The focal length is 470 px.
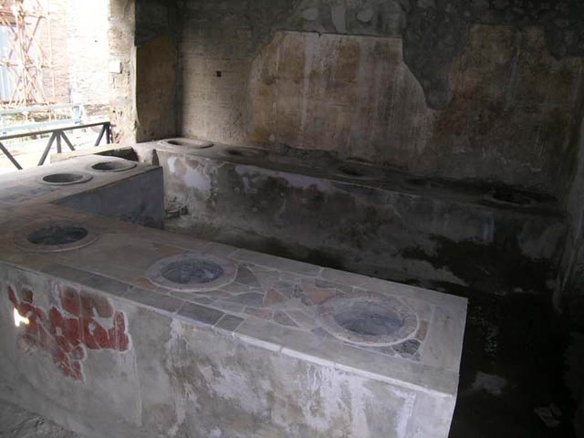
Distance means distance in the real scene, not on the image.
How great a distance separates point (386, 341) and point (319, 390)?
0.47 meters

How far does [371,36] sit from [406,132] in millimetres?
1331

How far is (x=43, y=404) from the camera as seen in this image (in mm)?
3275

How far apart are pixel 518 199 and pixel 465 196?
631mm

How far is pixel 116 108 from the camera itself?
7012 millimetres

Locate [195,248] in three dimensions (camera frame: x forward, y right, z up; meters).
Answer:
(3.60, -0.74, -0.23)

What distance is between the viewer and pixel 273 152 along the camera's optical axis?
279 inches

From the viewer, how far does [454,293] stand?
5.20m

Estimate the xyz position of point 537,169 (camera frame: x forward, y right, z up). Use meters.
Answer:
(5.79, 3.02, 0.61)

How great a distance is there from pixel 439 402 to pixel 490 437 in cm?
146

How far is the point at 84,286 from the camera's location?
2.89 m

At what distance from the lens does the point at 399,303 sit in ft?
9.91

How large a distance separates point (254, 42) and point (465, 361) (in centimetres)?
510

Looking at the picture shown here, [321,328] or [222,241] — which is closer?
[321,328]

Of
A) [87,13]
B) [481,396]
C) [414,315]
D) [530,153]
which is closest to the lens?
[414,315]

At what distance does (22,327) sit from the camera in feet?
10.4

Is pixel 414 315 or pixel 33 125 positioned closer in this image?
pixel 414 315

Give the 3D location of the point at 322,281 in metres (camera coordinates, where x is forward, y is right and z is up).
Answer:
(3.24, 0.21, -0.43)

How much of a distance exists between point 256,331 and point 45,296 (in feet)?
4.76

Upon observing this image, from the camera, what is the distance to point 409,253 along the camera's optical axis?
220 inches

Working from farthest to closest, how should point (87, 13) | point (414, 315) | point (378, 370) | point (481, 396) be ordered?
point (87, 13) → point (481, 396) → point (414, 315) → point (378, 370)

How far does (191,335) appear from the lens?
8.70 ft

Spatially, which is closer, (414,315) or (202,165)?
(414,315)
